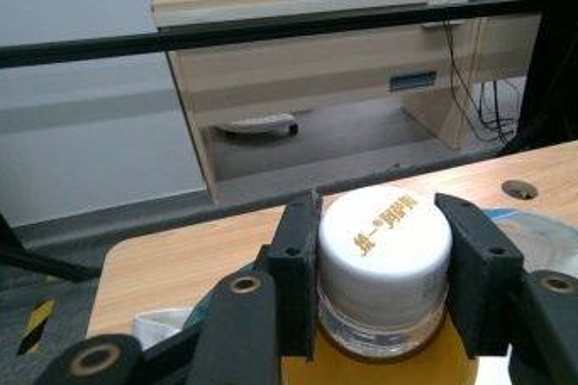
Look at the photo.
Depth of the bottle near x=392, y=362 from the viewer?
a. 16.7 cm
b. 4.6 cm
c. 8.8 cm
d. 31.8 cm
c
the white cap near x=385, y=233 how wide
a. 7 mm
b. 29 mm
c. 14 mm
b
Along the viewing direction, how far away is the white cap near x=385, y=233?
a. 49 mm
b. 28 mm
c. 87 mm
c
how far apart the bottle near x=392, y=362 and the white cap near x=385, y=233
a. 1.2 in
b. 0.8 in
a
